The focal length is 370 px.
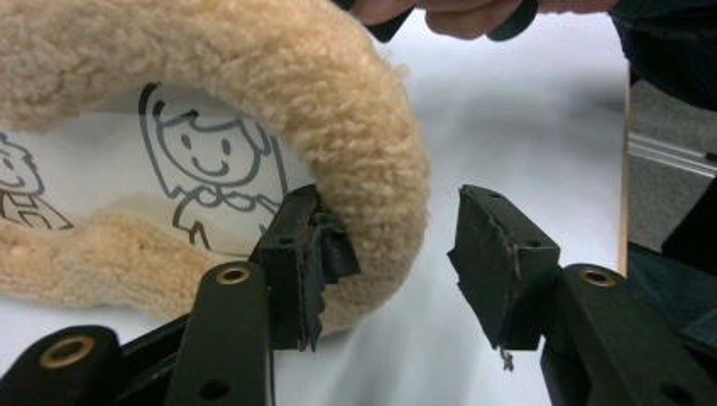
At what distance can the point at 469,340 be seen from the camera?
146 mm

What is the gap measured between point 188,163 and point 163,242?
0.039 metres

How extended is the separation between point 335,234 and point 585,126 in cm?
20.3

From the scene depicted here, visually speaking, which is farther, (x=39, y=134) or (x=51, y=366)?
(x=39, y=134)

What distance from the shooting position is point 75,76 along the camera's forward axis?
0.098m

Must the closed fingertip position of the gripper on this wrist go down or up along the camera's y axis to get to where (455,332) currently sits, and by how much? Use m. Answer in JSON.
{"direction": "down", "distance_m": 0.045}

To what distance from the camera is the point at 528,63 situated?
26.5 centimetres

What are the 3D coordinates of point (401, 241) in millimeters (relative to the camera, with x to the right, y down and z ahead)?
(11, 9, 91)

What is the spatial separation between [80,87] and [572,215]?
20.4cm

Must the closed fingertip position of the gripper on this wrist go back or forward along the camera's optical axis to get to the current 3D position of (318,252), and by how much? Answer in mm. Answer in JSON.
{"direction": "back", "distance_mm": 28}

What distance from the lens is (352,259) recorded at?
9.3cm

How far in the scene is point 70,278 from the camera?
0.141m

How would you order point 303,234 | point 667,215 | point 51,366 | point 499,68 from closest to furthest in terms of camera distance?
1. point 51,366
2. point 303,234
3. point 499,68
4. point 667,215

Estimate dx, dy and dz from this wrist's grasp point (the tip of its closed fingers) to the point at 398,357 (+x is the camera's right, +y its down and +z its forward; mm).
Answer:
(6, 53, 29)

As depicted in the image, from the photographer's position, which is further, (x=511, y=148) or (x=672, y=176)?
(x=672, y=176)

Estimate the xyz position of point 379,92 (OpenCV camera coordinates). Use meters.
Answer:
(0.005, -0.025, 0.081)

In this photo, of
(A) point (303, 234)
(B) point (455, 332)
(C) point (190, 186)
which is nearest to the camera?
(A) point (303, 234)

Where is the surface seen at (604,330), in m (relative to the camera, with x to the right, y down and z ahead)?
(0.038, 0.020, 0.056)

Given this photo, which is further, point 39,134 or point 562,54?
point 562,54

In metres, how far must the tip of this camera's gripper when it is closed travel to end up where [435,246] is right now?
0.066

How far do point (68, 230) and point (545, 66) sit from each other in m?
0.294

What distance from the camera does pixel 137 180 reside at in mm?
121

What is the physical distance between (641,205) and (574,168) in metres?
0.941

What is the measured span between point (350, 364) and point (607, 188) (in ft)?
0.524

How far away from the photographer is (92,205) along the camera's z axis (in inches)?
5.20

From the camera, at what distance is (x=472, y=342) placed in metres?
0.145

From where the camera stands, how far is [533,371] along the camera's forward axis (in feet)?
0.454
